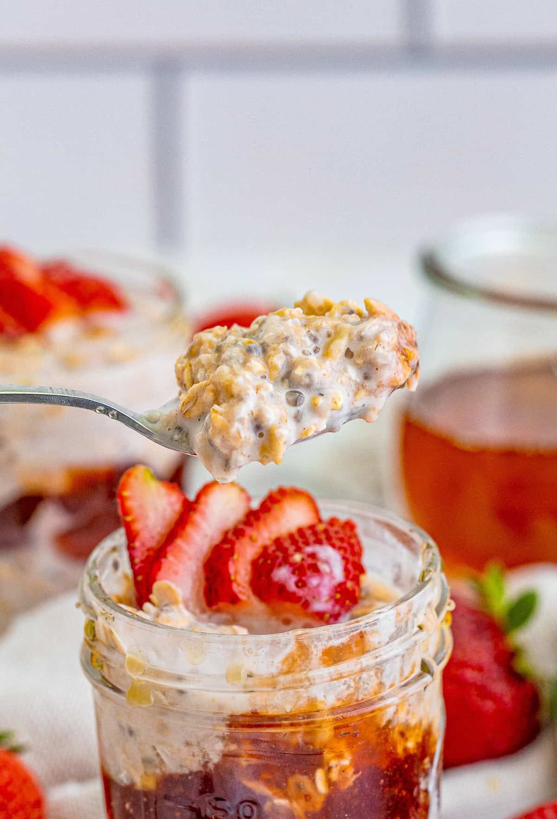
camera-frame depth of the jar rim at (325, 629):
30 cm
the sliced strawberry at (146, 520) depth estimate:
32 cm
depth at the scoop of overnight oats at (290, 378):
30 cm
